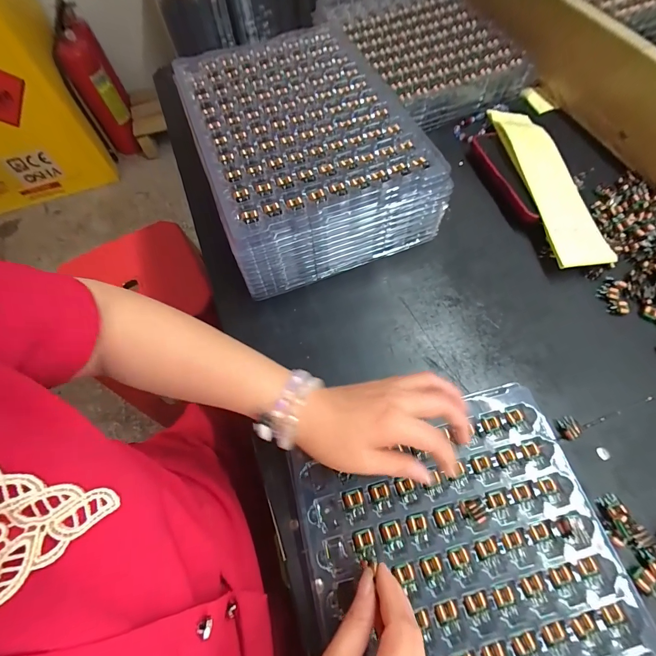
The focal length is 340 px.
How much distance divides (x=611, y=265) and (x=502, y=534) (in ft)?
1.074

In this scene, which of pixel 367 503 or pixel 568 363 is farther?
pixel 568 363

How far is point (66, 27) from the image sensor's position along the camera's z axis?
4.404 ft

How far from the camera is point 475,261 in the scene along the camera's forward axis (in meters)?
0.416

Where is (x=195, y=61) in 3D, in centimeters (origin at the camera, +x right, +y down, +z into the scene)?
(-17.6, -35.3, 45.3)

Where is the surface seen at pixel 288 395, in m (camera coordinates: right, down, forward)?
(-0.029, 0.050, 0.256)

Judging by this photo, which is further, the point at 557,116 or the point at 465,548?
the point at 557,116

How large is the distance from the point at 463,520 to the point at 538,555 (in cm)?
5.9

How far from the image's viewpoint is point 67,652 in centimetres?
14.3

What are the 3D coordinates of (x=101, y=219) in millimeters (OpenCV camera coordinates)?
(-1007, -485, 1520)

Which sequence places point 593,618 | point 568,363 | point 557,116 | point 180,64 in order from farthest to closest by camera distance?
point 557,116, point 180,64, point 568,363, point 593,618

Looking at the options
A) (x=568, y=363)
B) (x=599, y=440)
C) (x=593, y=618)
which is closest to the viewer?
(x=593, y=618)

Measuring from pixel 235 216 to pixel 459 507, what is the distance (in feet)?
1.099

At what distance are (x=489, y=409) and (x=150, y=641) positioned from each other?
296 mm

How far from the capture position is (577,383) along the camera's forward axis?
0.349 meters

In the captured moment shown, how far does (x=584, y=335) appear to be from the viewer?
0.370 meters

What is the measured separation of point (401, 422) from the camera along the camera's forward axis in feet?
0.784

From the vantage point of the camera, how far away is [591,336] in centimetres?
36.9

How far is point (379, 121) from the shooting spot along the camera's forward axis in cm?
39.5

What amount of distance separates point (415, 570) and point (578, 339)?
0.286 metres

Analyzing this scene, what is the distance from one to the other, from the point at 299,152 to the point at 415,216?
0.148m

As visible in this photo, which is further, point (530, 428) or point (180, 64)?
point (180, 64)

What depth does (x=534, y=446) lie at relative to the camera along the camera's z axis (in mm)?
310
